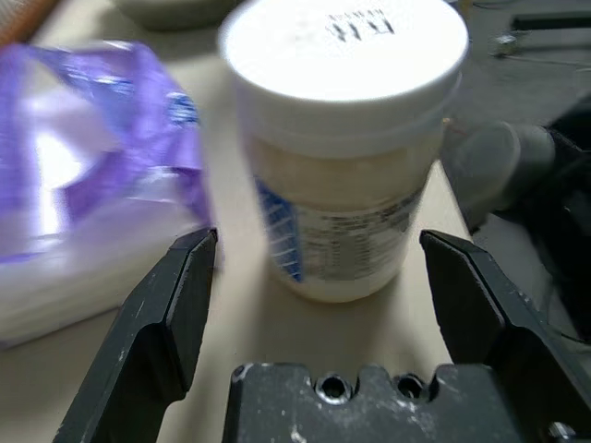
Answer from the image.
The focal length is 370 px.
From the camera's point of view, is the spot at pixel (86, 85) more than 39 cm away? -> No.
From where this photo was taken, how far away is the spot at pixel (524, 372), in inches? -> 2.8 in.
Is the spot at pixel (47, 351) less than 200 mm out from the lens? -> Yes.
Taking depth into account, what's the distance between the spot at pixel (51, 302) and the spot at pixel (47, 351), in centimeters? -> 1.9 cm.
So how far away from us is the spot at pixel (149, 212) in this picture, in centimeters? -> 11.9 cm.
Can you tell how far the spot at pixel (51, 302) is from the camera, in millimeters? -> 121 mm.
